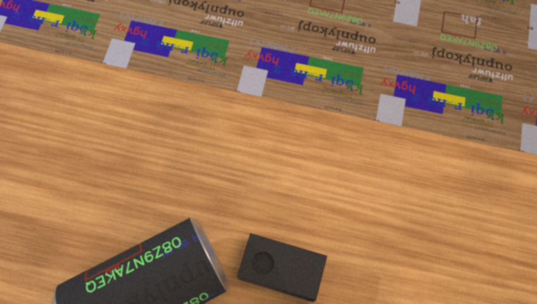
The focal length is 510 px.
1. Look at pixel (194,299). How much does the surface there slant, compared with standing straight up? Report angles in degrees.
30
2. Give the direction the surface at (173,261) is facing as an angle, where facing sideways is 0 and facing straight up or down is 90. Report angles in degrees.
86
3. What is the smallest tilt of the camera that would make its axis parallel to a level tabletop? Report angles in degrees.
71
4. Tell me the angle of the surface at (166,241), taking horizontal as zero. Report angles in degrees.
35
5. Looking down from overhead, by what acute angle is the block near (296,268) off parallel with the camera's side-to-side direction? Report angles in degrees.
16
